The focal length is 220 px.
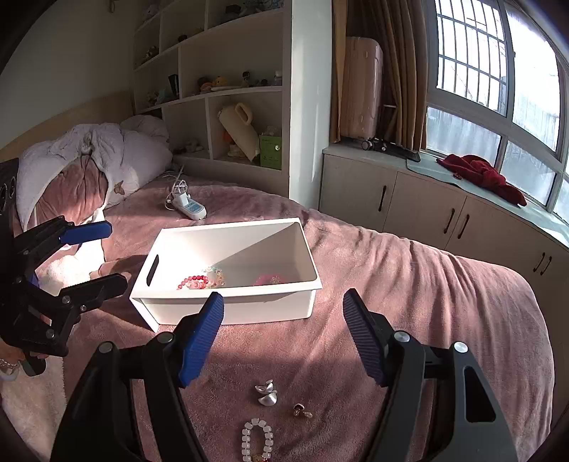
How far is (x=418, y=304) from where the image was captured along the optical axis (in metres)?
0.35

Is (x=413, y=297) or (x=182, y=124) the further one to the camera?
(x=182, y=124)

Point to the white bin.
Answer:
(228,302)

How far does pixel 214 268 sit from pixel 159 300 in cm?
17.4

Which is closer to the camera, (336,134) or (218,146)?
(218,146)

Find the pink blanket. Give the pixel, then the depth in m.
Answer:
[427,302], 0.349 m

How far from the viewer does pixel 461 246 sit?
81.3 centimetres

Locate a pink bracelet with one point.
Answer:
[269,279]

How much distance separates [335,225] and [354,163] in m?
0.49

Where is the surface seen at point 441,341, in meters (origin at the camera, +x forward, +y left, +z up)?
(0.267, -0.265, -0.178)

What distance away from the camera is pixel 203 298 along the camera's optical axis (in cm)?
27.8

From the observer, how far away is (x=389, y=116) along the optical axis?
101.3cm

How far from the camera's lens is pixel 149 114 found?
94.5 cm

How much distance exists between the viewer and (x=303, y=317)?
0.35 metres

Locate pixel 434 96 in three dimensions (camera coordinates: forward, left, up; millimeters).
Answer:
(933, -961, 900)

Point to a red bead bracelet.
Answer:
(194, 281)

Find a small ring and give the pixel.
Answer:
(301,409)

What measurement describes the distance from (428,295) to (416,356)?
396 mm

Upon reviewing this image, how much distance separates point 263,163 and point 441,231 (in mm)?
862

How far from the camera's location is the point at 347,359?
0.28m

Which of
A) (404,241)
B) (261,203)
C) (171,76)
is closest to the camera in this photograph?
(404,241)

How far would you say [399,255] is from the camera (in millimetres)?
474

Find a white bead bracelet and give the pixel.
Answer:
[257,441]
